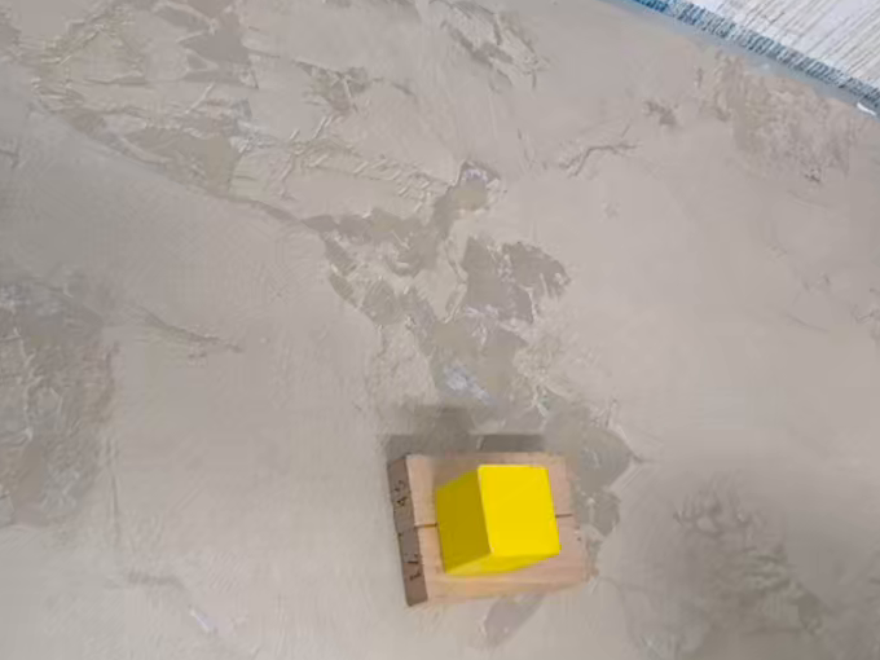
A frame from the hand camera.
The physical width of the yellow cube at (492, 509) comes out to 1.6 in.
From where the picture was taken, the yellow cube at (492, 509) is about 11.5 in away.
